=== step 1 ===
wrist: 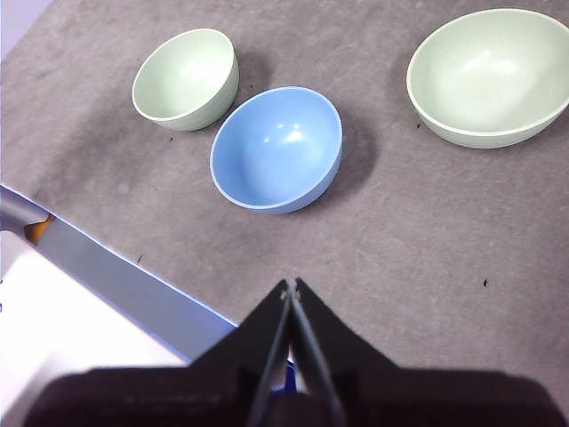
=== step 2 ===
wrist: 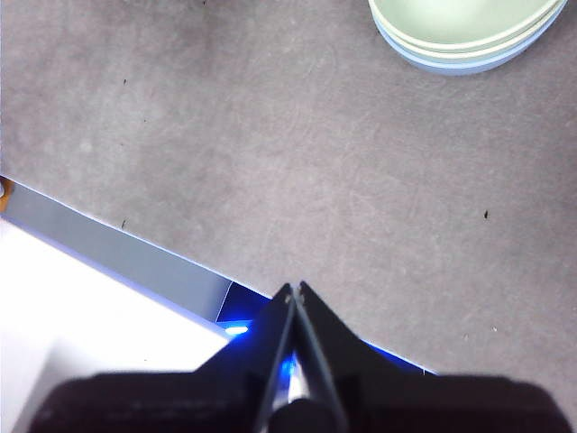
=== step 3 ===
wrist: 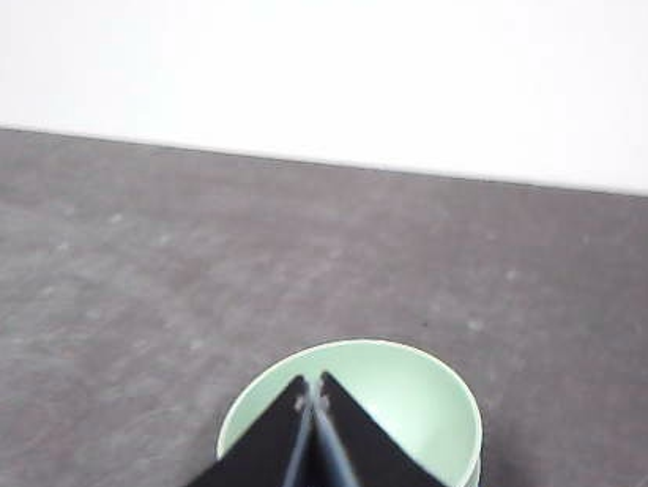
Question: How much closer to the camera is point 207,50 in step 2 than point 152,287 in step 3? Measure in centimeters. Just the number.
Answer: 22.7

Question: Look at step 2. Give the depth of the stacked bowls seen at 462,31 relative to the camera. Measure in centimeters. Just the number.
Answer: 33.5

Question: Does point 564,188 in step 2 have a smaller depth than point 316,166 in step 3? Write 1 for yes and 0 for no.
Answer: 1

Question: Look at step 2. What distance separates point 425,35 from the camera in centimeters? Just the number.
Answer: 32.4

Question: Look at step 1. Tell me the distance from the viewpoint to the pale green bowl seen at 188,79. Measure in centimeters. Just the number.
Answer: 52.6

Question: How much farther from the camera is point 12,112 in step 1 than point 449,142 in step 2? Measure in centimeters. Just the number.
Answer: 33.3

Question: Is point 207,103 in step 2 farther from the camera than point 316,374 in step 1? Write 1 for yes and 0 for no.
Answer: 1

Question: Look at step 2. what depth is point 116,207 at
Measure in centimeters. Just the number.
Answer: 43.6

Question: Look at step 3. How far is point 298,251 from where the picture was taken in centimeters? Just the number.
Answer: 68.8

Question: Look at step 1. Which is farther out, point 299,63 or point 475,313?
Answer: point 299,63

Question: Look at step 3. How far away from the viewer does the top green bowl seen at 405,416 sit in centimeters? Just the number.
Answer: 43.3

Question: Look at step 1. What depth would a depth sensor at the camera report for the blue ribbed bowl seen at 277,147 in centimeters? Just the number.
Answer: 44.1

